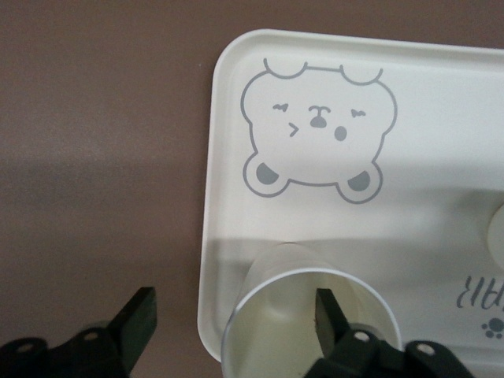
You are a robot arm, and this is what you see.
Q: how far should the hand go to the side and up or down to be in front of the tray at 356,149
(in centimeters)
A: right by 7.8, then up by 8.7
Q: Exercise: find the lateral displacement from the fingertips to the cup at 270,340. (in centimeters)
A: right by 2.0
Q: What's the forward offset of the cup at 270,340 from the fingertips along the tool axis in centimeters? Digits only.
A: 1.9
